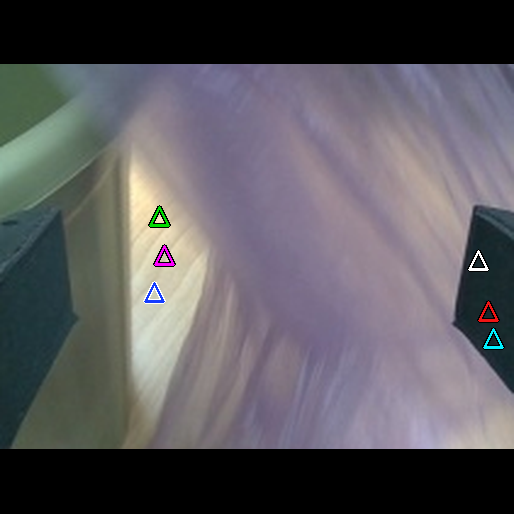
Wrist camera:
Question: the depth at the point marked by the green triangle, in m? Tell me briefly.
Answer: Around 0.376 m.

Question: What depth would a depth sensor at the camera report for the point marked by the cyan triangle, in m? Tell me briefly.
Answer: Roughly 0.097 m from the viewpoint.

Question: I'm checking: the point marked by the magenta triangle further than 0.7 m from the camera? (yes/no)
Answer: no

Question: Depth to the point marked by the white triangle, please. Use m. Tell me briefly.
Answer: Estimated at 0.100 m.

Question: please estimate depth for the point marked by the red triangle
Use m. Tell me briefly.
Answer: It's roughly 0.098 m from the lens.

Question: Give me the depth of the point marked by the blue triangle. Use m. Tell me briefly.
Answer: Estimated at 0.328 m.

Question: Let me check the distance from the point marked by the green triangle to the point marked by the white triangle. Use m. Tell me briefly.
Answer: 0.299 m

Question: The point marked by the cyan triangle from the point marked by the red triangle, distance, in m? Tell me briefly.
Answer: Roughly 0.005 m.

